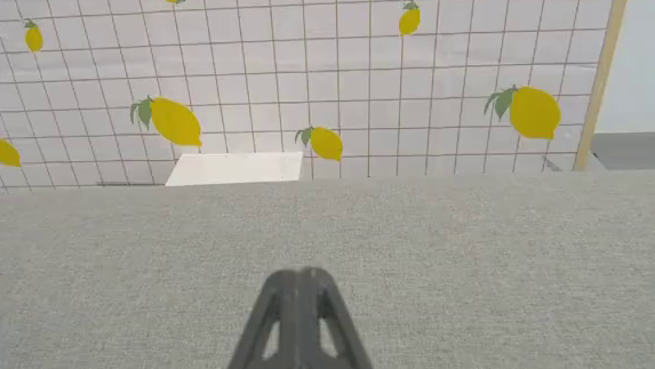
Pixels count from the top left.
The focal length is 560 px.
Please tell me the depth of the surface at (x=30, y=355) as seen from the camera. [inches] Roughly is fine. Spell it out.
Eleven inches.
Less than 9.7 inches between the lens and the surface at (x=638, y=195)? (Y/N)
N.
Between the surface at (x=138, y=48) and the surface at (x=636, y=288), what's the distance in inches? Roughly is fine. Spell it out.
Thirty-two inches.
closer one? the surface at (x=222, y=122) / the surface at (x=405, y=296)
The surface at (x=405, y=296).
In this image, which is closer: the surface at (x=138, y=48) or the surface at (x=522, y=335)?
The surface at (x=522, y=335).
If you measured straight from the surface at (x=638, y=195) to the surface at (x=405, y=296) with a ruler, what would you get in inches? Roughly is fine. Spell it out.
Eight inches.
